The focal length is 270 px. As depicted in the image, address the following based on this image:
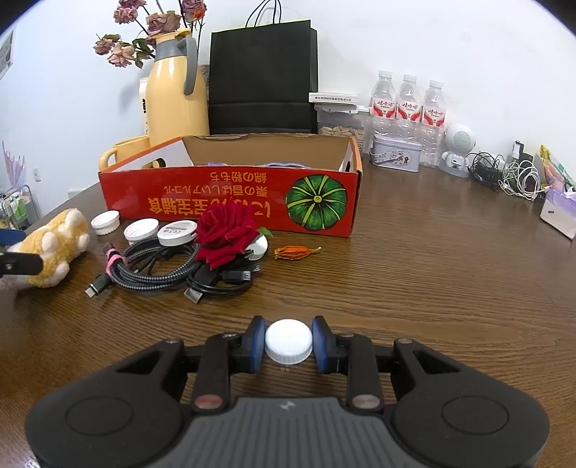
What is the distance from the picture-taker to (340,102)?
45.7 centimetres

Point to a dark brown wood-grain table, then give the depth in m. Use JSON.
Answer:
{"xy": [413, 259], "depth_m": 0.243}

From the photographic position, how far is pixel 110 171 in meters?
0.297

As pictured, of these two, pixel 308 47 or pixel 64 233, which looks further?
pixel 308 47

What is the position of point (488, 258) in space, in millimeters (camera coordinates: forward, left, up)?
(246, -231, 1)

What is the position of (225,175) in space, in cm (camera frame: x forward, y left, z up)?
(25.2, 6.2, 8.4)

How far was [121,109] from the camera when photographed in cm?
71.3

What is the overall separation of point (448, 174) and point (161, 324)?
2.154 ft

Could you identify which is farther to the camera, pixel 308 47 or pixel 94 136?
pixel 94 136

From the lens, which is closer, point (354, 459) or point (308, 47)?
point (354, 459)

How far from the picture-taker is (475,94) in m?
0.463

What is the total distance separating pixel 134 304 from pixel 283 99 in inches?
20.67

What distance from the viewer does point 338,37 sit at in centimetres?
48.6

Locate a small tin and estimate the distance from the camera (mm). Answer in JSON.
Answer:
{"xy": [396, 154], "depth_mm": 505}

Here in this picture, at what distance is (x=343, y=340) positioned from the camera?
98 mm

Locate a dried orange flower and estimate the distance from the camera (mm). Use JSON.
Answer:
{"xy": [296, 252], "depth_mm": 236}

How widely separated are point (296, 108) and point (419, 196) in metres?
0.329

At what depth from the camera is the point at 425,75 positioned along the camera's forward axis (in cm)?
48.5

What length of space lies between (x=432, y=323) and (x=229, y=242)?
0.164m

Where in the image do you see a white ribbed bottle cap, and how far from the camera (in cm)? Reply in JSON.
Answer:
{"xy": [288, 340], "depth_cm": 11.7}

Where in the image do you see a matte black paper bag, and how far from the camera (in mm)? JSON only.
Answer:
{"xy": [262, 75], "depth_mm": 498}

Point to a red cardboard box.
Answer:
(235, 197)

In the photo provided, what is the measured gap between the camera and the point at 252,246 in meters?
0.215
